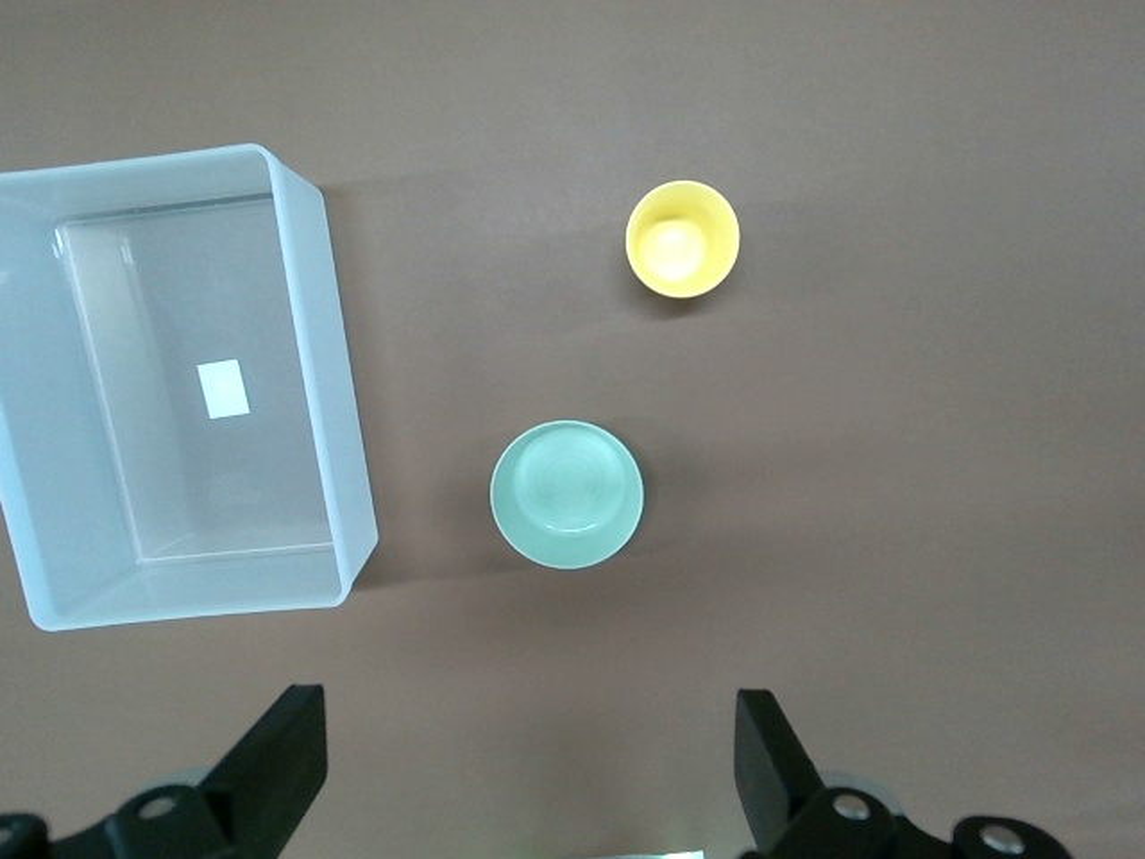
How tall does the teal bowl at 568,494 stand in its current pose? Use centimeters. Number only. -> 2.0
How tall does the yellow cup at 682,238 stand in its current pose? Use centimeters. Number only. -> 3.5
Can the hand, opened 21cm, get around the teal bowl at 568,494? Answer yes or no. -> Yes.
